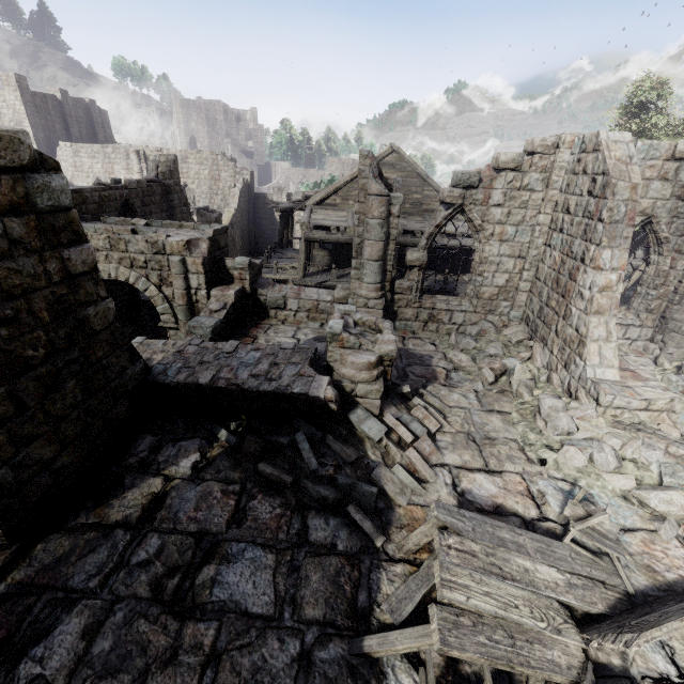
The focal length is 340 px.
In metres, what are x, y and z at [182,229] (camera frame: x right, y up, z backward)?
(-5.52, 3.90, -11.82)

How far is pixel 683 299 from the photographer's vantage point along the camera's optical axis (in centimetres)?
1050

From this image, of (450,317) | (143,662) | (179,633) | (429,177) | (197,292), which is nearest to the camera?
(143,662)

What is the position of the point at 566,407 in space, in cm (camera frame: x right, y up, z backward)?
(497, -145, -756)

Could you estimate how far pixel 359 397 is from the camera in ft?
21.4

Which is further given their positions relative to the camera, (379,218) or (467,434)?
(379,218)

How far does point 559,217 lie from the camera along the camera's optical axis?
9406 mm

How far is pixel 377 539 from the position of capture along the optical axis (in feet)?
16.0

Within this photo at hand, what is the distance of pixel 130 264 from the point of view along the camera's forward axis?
35.2 feet

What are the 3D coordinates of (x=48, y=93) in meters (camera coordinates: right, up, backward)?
(-28.25, 23.93, -32.94)

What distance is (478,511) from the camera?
5516 millimetres

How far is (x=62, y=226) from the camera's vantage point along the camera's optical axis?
4.80 m

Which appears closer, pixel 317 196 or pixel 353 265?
pixel 353 265

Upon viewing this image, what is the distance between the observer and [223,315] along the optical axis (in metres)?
10.4

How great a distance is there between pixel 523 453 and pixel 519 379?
2.62 metres

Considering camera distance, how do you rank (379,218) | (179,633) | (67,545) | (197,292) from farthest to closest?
(197,292), (379,218), (67,545), (179,633)

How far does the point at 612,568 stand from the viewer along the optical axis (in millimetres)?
4773

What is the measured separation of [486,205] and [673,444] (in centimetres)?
725

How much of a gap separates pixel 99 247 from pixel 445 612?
1246 centimetres

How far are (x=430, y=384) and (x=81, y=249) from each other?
301 inches

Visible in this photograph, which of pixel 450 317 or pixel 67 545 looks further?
pixel 450 317

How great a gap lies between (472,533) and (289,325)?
8.82m

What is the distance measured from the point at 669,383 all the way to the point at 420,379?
205 inches
